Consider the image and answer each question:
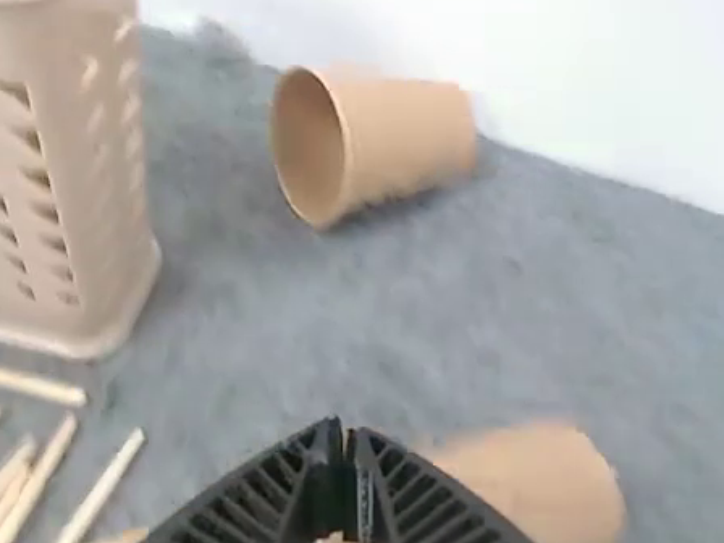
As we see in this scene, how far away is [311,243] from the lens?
13.52 inches

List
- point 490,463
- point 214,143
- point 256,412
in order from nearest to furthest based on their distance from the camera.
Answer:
point 490,463, point 256,412, point 214,143

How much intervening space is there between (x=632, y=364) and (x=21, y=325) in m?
0.263

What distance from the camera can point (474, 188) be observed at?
0.383 meters

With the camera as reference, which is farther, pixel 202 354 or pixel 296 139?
pixel 296 139

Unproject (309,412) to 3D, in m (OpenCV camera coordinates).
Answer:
(-0.021, 0.056, 0.290)

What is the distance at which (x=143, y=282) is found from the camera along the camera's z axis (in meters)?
0.317

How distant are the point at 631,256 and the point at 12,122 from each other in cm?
28.6

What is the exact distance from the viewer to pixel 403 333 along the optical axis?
32.1 centimetres

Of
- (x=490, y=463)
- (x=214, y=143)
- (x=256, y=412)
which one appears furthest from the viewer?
(x=214, y=143)

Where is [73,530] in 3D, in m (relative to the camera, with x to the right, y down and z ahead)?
(-0.097, 0.088, 0.249)

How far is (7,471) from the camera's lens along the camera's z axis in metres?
0.258

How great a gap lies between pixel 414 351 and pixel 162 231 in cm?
12.6

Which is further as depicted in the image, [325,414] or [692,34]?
[692,34]

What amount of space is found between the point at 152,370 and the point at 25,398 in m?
0.046

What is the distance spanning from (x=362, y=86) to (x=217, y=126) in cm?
7.8

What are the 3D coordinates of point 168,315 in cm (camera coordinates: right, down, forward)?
(-8.0, 1.9, 30.8)

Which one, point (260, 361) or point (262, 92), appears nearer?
point (260, 361)

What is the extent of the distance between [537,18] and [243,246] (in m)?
0.219

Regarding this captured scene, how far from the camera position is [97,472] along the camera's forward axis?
26.3cm

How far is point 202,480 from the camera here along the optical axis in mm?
268

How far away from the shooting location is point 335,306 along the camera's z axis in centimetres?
32.4

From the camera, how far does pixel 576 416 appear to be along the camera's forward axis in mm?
308
